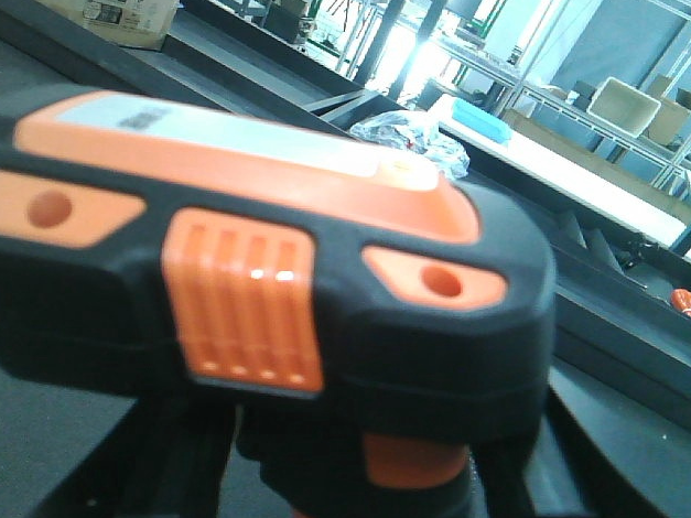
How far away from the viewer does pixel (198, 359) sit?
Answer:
About 7.3 cm.
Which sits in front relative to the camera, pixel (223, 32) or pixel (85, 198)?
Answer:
Pixel (85, 198), I think.
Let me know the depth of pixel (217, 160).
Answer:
About 7.9 cm from the camera.
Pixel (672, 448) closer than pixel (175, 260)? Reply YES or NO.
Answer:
NO
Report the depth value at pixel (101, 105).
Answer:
8.8 cm or so.
